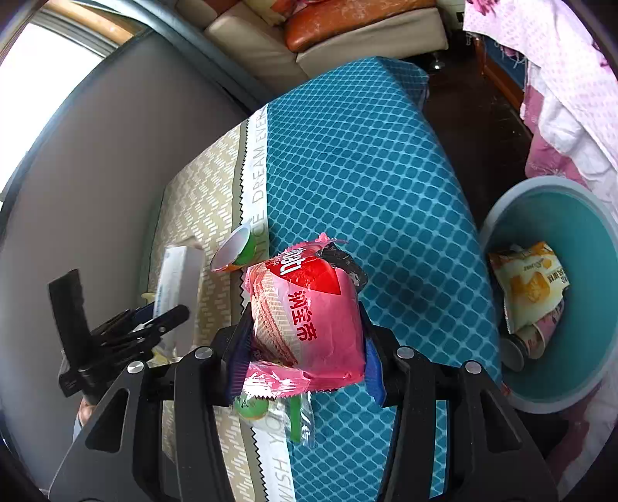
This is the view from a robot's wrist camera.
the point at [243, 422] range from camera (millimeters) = 198
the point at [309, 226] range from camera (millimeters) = 225
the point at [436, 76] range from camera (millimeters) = 756
